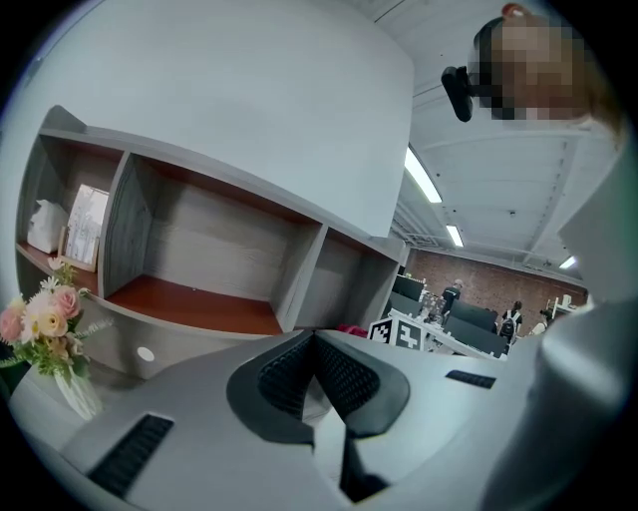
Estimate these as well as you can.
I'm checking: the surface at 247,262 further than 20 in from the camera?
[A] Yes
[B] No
B
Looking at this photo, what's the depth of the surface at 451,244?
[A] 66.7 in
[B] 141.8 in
B
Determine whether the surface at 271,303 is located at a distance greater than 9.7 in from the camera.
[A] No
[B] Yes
B
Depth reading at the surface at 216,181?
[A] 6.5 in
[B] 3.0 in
A
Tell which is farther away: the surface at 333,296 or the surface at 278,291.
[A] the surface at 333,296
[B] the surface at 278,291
A
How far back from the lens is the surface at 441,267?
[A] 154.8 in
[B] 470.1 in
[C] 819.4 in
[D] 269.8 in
A
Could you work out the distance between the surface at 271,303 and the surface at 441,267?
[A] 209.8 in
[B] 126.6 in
A
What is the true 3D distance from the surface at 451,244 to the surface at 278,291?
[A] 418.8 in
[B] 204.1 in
B
